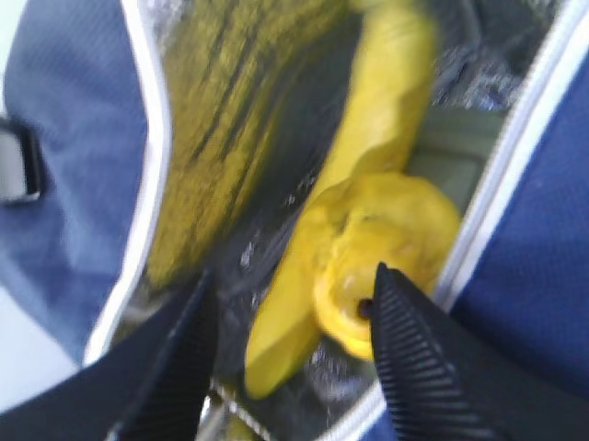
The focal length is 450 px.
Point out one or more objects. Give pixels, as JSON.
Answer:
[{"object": "pear", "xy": [368, 250]}, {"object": "banana", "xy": [368, 157]}]

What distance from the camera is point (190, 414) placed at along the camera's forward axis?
3.84 inches

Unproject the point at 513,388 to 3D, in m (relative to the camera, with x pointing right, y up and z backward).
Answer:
(0.033, -0.028, -0.068)

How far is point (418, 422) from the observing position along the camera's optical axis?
8.6cm

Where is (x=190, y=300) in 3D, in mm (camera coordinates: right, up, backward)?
(-23, -21, -97)

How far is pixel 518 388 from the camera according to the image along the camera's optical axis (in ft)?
0.225

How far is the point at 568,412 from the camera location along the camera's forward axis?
61mm

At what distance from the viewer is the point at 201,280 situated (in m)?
0.107

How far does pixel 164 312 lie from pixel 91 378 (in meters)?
0.023

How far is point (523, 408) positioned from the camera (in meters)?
0.063

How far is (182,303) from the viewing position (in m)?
0.096

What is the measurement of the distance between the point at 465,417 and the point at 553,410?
12 millimetres

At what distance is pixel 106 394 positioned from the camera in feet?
0.218

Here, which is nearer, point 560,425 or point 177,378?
point 560,425

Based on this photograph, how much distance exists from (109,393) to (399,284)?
0.213 ft
